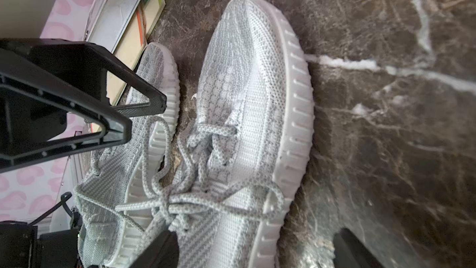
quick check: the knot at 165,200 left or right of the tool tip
left
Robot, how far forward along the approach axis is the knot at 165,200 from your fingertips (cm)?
about 3.4 centimeters
